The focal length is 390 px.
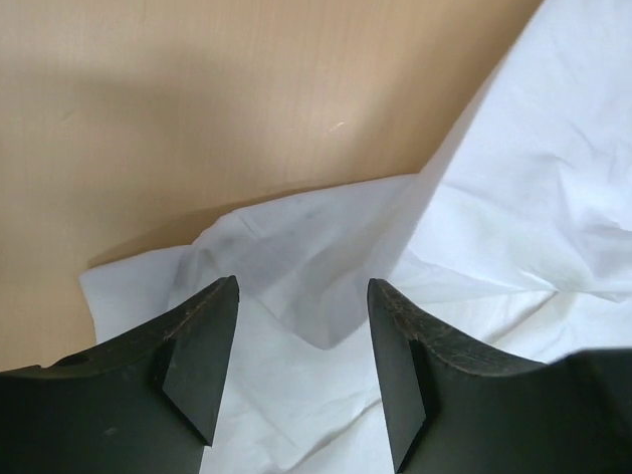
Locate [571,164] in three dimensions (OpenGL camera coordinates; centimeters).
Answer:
(15.6, 4.4, -23.7)

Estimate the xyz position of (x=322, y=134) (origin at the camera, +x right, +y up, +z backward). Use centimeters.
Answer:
(0.3, 4.6, -17.8)

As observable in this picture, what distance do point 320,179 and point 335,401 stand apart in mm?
124

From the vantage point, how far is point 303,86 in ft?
0.56

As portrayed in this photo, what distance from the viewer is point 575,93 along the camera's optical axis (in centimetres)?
22.2

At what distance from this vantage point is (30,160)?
0.14 meters

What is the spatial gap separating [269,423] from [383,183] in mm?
138

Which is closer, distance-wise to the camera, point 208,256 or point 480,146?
point 208,256

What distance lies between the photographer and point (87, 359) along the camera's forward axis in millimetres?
75

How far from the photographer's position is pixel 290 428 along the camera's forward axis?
0.21 meters

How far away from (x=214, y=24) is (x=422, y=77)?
0.10 metres

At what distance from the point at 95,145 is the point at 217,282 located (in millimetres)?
70

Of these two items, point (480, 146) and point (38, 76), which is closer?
point (38, 76)

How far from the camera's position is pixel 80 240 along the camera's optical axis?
15.4 centimetres

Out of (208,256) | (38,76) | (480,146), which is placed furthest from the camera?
(480,146)

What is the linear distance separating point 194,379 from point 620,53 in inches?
11.02

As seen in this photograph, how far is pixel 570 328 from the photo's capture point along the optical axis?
280mm

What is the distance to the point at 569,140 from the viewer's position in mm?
231

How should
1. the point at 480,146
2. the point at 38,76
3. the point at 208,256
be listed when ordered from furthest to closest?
the point at 480,146 → the point at 208,256 → the point at 38,76

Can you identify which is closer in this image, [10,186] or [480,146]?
[10,186]

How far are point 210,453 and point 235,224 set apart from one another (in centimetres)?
9.7

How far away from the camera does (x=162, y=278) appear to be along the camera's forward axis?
0.552 feet

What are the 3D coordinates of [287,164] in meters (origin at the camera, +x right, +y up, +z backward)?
(-0.013, 0.032, -0.176)
